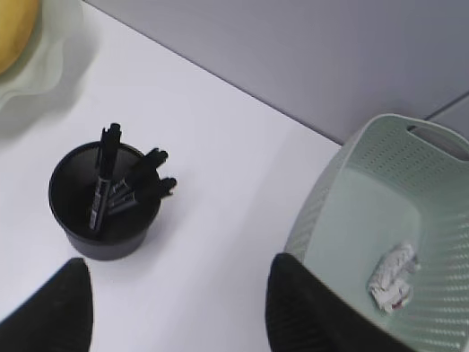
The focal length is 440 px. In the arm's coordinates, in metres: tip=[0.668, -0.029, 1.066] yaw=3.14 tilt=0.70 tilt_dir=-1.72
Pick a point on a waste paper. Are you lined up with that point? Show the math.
Waste paper: at (392, 272)
Where the gripper would land, going straight down: (139, 310)
Gap right in the image ≈ 0.245 m
Gap up in the image ≈ 0.034 m
Image right, in the arm's axes = (cos(yaw), sin(yaw)) = (cos(3.14), sin(3.14)) = (-1.000, 0.002)
Image up, in the arm's axes = (-sin(yaw), cos(yaw)) = (-0.002, -1.000)
Move = gap right · image right + gap up · image up = 0.245 · (-1.000, 0.002) + 0.034 · (-0.002, -1.000) = (-0.245, -0.034) m
Goal = tip + move = (0.668, -0.029) + (-0.245, -0.034) = (0.423, -0.063) m
Distance to move = √((-0.245)² + (-0.034)²) = 0.247 m
Lined up (within 0.02 m)? 0.247 ≥ 0.02, so no
